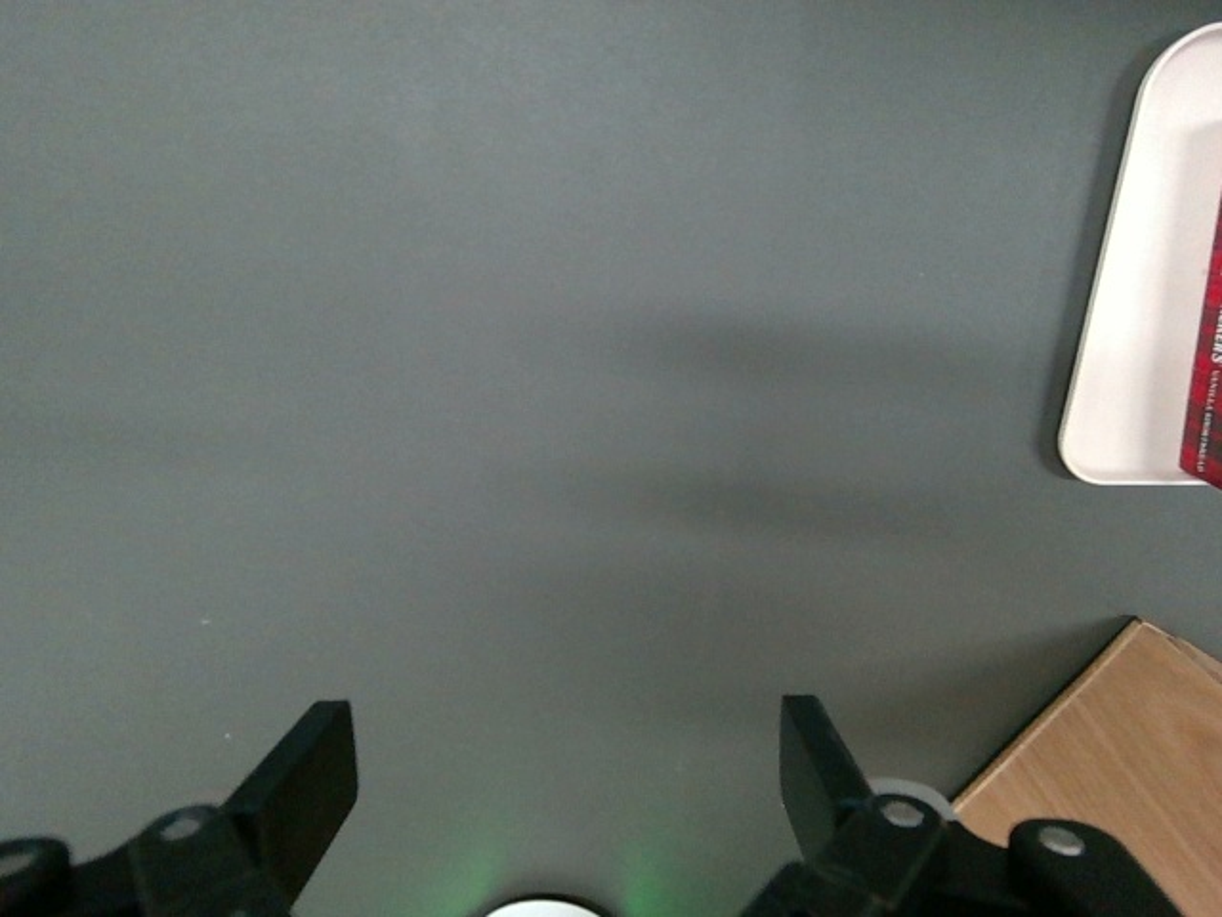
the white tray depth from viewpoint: 18.8 in
